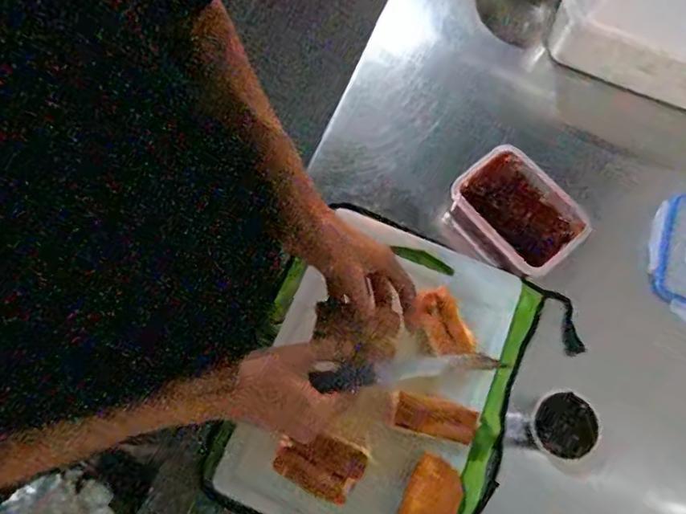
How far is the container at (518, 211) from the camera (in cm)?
64.6
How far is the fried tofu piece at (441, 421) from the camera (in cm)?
55.7
